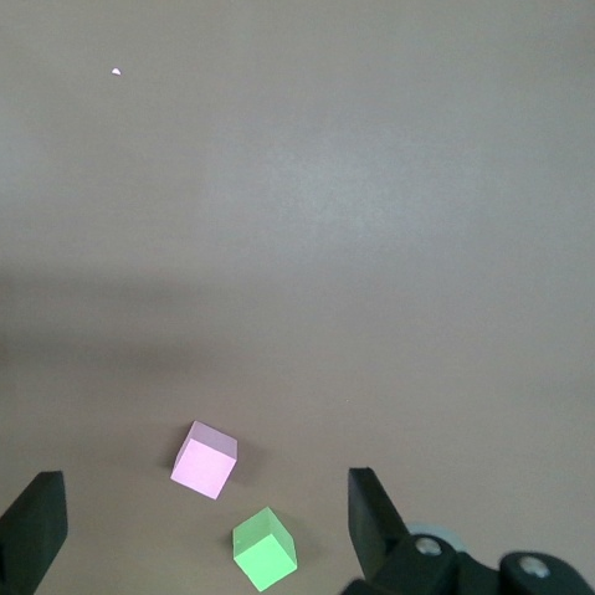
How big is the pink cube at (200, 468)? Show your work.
True size ≈ 7.7 cm
Opposite edges: (191, 489), (219, 432)
Size in pixels = √((219 - 191)² + (489 - 432)²) = 64 px
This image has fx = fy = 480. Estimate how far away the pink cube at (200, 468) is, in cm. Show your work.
Depth = focal length × true size / size in pixels = 480 × 7.7 / 64 = 57.8 cm
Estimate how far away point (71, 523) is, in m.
0.662
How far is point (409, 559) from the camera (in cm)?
10.0
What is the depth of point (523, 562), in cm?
9.6
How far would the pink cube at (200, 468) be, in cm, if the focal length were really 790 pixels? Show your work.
Depth = focal length × true size / size in pixels = 790 × 7.7 / 64 = 95.0 cm
